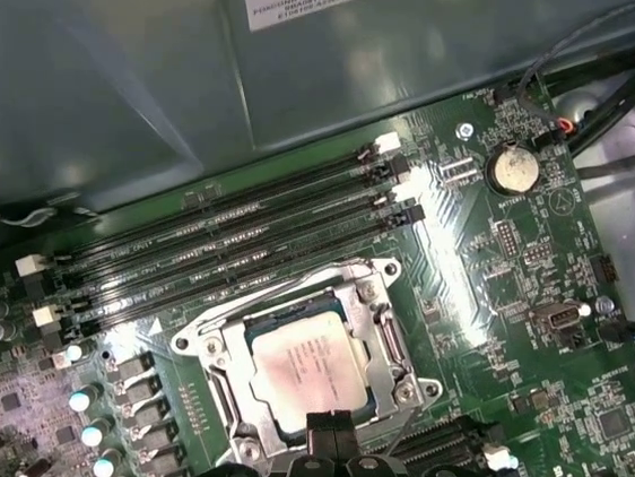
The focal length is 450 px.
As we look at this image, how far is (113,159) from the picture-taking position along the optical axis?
0.143 m

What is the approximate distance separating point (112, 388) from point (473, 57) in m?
0.192

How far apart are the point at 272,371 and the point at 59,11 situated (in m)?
0.146

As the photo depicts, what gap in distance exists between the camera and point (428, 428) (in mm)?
193

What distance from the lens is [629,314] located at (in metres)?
0.217

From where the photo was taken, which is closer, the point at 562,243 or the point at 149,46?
the point at 149,46

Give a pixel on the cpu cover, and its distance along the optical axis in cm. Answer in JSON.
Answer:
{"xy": [381, 320], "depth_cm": 18.9}

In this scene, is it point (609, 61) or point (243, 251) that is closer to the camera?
point (243, 251)

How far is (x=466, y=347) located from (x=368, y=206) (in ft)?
0.248

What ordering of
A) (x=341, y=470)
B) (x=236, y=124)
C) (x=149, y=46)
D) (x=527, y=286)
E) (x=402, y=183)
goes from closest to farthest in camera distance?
(x=149, y=46) → (x=341, y=470) → (x=236, y=124) → (x=402, y=183) → (x=527, y=286)

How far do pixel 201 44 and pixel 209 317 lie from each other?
4.82 inches

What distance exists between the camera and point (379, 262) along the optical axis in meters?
0.195

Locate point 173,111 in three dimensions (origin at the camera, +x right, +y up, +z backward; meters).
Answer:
(-0.038, 0.034, -0.119)

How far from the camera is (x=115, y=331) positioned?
0.184 m

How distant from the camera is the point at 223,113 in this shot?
0.132m

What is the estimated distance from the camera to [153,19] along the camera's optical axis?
7.8cm

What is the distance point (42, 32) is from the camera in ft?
0.237

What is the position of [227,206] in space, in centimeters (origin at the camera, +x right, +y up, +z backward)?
(-3.8, 1.3, -18.9)
